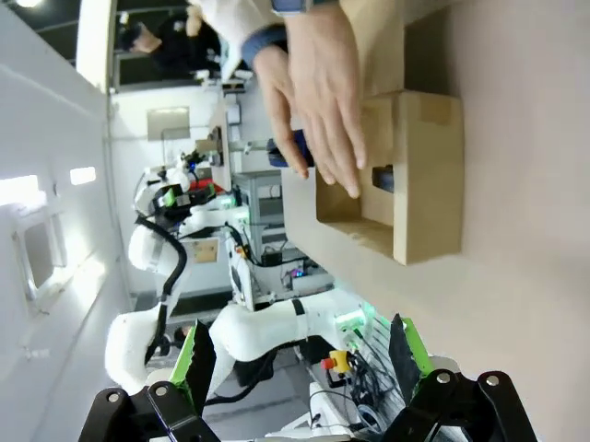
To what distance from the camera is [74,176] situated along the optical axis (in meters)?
3.561

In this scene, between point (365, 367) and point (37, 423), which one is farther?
point (37, 423)

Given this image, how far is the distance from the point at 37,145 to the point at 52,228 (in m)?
0.841

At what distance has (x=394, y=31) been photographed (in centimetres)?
30.5

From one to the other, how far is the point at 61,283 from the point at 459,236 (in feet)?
11.642

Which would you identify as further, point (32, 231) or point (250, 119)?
point (250, 119)

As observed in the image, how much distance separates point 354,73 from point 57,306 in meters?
3.389

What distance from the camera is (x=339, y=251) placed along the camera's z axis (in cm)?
70.0

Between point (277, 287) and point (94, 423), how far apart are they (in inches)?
102.40

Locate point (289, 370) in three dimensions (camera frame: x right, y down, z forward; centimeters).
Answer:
(-6.0, 174.0, 389.9)

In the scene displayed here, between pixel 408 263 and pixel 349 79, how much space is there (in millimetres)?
196

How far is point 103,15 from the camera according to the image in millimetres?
4582

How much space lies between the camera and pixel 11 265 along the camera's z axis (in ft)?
6.104

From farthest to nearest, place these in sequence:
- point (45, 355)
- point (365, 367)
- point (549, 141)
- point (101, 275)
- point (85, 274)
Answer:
point (101, 275) > point (85, 274) > point (45, 355) > point (365, 367) > point (549, 141)

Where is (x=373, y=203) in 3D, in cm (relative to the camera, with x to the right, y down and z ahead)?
(13.1, -4.4, 54.4)

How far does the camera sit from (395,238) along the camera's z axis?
34.6 centimetres

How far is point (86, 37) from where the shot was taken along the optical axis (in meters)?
4.584

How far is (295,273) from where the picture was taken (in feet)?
8.484

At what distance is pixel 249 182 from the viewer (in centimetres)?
230.6

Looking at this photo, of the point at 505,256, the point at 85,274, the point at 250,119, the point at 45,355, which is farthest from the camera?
the point at 250,119

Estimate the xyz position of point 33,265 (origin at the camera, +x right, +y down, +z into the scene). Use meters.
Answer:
(-2.221, 0.305, 2.229)

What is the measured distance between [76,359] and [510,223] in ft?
12.108

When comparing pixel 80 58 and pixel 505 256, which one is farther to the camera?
pixel 80 58
